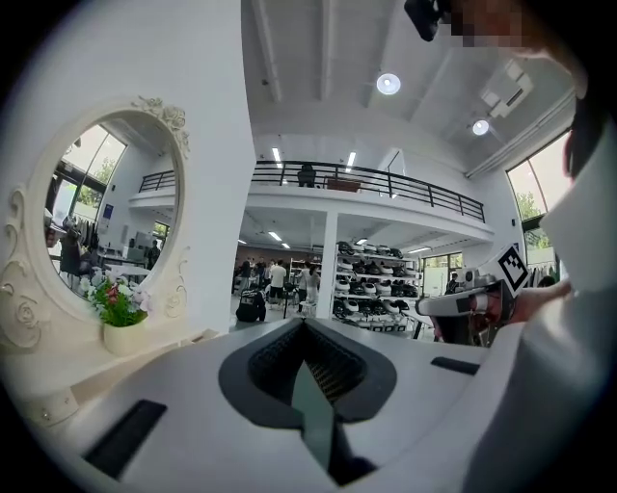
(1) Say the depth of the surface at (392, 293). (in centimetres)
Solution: 279.5 centimetres or so.
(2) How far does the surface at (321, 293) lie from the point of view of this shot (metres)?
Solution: 2.685 metres, roughly.
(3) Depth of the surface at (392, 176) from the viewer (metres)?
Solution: Close to 3.258 metres.
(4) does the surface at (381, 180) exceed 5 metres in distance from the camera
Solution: no
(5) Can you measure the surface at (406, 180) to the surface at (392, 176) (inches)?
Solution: Roughly 17.8 inches.
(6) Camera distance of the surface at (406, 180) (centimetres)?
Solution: Roughly 328.6 centimetres from the viewpoint.
